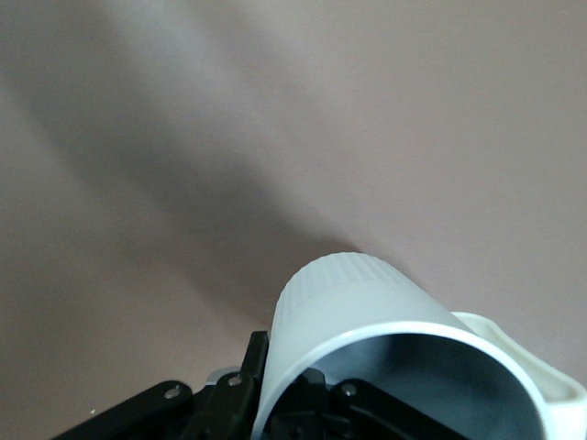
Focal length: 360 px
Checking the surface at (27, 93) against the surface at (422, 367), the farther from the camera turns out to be the surface at (27, 93).
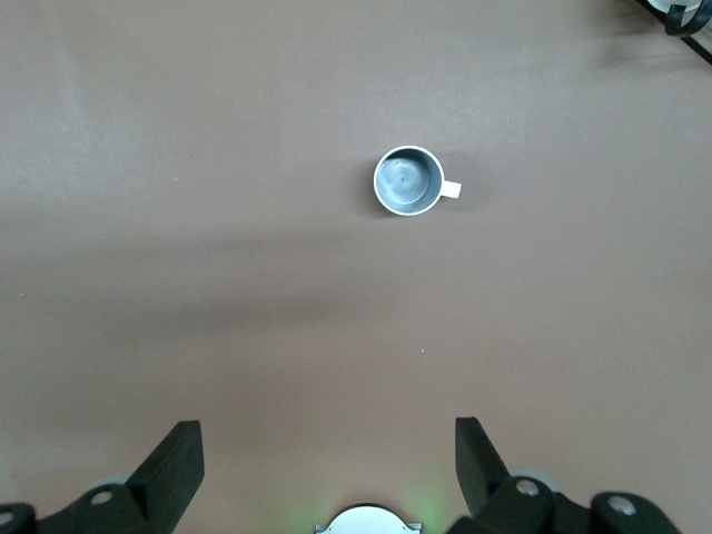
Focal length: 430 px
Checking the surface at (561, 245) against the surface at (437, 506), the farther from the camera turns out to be the surface at (437, 506).
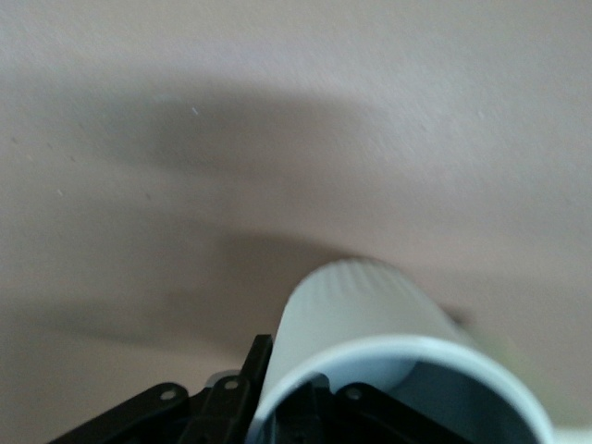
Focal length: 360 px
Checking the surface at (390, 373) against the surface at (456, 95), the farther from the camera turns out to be the surface at (390, 373).
